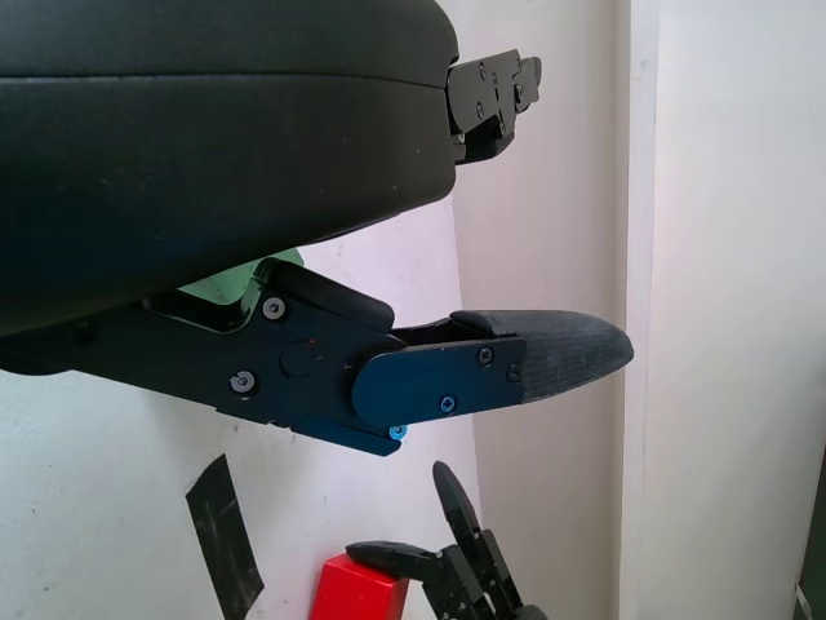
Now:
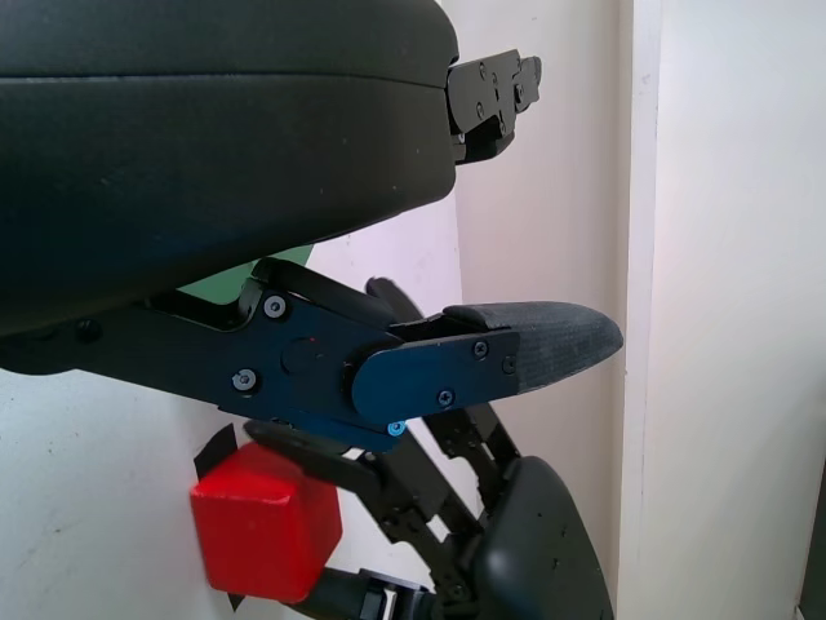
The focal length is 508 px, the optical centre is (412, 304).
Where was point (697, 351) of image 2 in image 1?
[698, 339]
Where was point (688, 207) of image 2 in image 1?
[688, 194]
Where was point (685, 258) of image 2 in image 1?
[686, 247]
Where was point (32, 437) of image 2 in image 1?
[13, 501]
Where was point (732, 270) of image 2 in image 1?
[733, 257]
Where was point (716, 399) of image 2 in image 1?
[717, 386]
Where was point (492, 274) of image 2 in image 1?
[490, 266]
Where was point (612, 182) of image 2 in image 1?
[610, 172]
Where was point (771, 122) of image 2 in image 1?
[773, 105]
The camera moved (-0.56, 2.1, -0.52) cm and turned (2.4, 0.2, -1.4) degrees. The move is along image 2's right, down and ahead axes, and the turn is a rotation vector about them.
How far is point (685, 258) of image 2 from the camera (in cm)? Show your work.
Match in image 1: (686, 247)
Lens distortion: small
Without the rotation = (686, 247) rotated by (-2.4, -0.2, 1.4) degrees = (684, 275)
Shift in y = 275 - 258 = 17 px
Pixels from centre = 275 - 304 = -29 px
Depth = (focal length * move down - pixels from centre * move ahead) / shift = (508 * 2.1 - (-29) * (-0.52)) / 17 = (1066.8 - 15.08) / 17 = 1051.72 / 17 = 61.9 cm
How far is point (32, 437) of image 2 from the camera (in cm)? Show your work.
Match in image 1: (13, 501)
Lens distortion: small
Without the rotation = (13, 501) rotated by (-2.4, -0.2, 1.4) degrees = (-2, 516)
Shift in y = 516 - 437 = 79 px
Pixels from centre = 516 - 304 = 212 px
Depth = (focal length * move down - pixels from centre * move ahead) / shift = (508 * 2.1 - 212 * (-0.52)) / 79 = (1066.8 - (-110.24)) / 79 = 1177.04 / 79 = 14.9 cm
